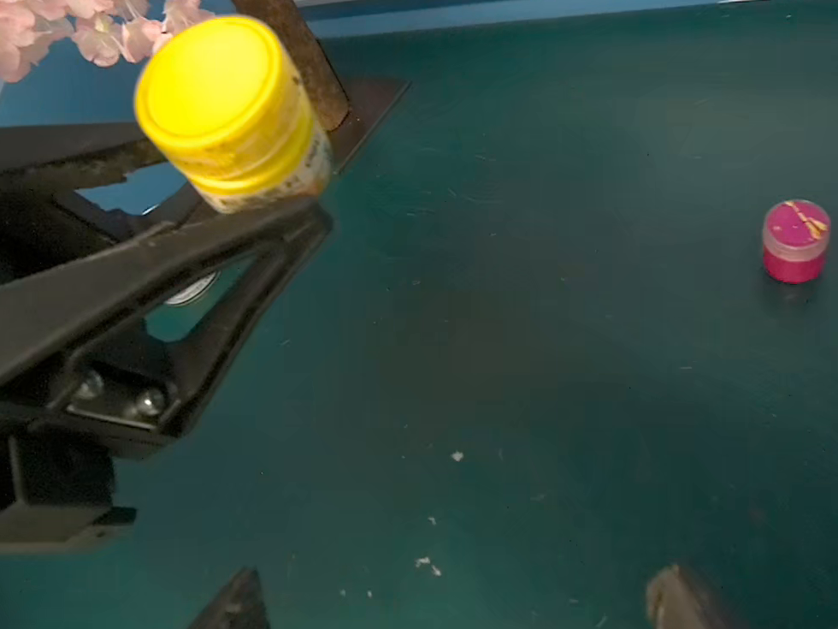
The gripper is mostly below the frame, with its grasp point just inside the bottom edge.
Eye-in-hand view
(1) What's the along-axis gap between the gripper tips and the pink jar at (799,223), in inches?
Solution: The pink jar at (799,223) is 10.3 inches ahead.
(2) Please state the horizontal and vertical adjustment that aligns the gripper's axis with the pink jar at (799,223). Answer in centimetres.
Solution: Move the gripper 20.6 centimetres to the right and 3.9 centimetres down.
